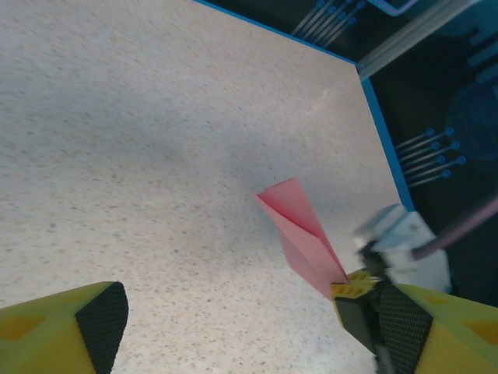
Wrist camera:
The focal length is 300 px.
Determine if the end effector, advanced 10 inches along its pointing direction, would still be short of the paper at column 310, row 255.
No
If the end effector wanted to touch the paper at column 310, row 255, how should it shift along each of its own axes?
Right: 2.3 inches, down: 5.1 inches and forward: 7.0 inches
